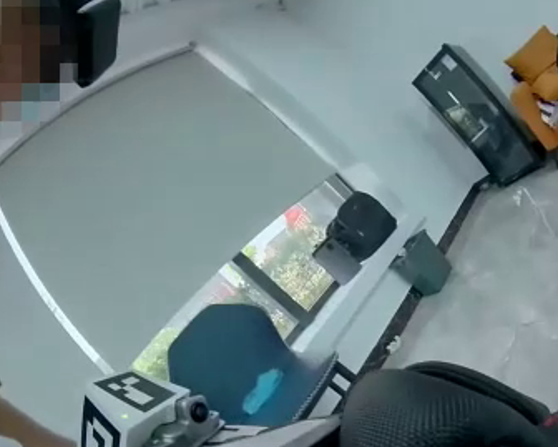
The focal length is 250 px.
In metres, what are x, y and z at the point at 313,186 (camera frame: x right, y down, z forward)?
(0.242, -0.273, 1.899)

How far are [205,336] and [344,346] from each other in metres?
0.70

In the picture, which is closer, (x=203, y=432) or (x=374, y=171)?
(x=203, y=432)

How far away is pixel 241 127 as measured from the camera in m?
2.02

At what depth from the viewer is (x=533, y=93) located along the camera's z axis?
110.2cm

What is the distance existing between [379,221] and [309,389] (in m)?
1.30

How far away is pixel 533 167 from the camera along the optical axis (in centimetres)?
135.7

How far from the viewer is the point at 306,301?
5.293 ft

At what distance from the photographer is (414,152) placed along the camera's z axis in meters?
2.09

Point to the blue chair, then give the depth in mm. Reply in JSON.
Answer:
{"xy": [228, 358], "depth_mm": 939}

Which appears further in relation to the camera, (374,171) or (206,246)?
(374,171)

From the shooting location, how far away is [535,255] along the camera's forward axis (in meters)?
0.74

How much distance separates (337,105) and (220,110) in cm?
92.3

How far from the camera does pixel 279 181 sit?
185.2 cm

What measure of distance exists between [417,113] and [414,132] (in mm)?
274

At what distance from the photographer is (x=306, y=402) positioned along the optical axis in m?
0.54

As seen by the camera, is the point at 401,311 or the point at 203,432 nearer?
the point at 203,432

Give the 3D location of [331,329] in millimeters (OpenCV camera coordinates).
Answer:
(252, 540, 1190)
